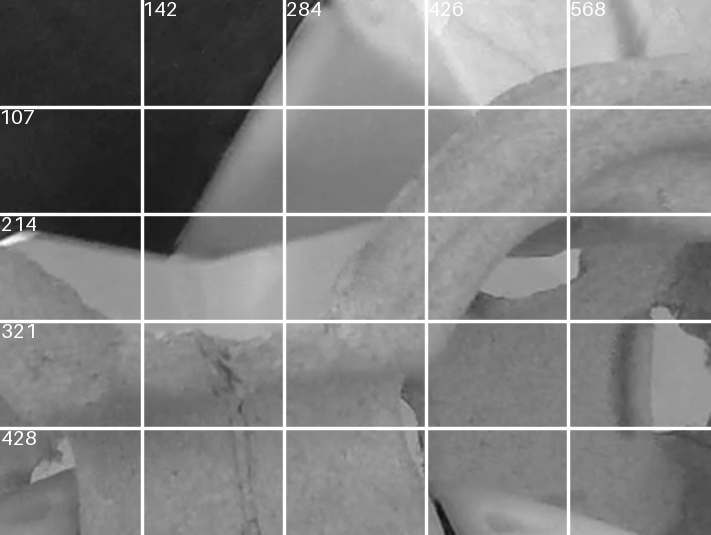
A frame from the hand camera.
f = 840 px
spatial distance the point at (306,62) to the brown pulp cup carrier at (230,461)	3.9 centimeters.
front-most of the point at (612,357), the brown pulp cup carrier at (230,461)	The brown pulp cup carrier at (230,461).
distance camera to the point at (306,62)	8.1 centimeters.
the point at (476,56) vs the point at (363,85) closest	The point at (363,85).
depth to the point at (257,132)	8.5 centimeters.
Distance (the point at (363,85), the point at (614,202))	2.9 centimeters.
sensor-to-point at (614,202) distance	7.3 centimeters.
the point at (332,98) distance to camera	8.6 centimeters.
